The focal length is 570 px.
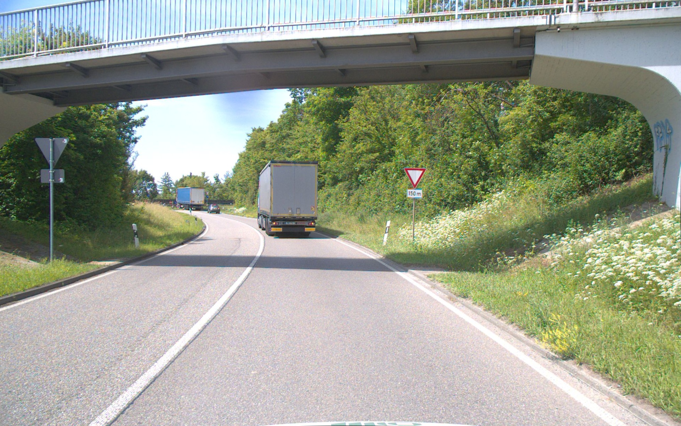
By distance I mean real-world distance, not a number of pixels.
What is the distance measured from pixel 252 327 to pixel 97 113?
19238mm

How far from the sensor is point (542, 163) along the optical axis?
2101 cm

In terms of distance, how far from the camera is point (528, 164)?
2290 centimetres

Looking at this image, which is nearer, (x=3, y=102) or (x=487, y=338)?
(x=487, y=338)

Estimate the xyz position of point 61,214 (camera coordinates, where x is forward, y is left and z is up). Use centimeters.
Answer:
(2365, 1174, -19)

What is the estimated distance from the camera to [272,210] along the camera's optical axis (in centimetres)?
2981

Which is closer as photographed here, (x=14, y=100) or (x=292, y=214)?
(x=14, y=100)

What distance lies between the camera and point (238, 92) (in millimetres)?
16815

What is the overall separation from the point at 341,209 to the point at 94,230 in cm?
2636

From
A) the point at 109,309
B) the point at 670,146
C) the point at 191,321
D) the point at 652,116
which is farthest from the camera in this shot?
the point at 652,116

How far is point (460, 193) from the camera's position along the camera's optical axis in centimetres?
2405

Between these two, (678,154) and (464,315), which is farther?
(678,154)

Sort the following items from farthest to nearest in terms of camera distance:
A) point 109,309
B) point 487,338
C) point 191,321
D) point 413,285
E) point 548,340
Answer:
point 413,285, point 109,309, point 191,321, point 487,338, point 548,340

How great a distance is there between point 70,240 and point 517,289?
16861mm

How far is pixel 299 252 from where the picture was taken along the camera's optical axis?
2109 centimetres

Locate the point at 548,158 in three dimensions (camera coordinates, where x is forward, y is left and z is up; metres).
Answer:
(20.11, -7.12, 1.70)

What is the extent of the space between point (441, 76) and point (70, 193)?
16.3 meters

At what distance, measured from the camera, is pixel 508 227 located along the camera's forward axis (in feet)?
53.2

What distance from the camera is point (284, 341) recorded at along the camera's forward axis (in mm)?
6771

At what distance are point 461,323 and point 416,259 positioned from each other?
25.9 feet

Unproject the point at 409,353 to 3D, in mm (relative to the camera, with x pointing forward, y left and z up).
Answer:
(6228, -687, -1488)

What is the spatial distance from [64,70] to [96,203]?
14.3m

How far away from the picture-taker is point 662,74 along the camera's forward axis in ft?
38.1
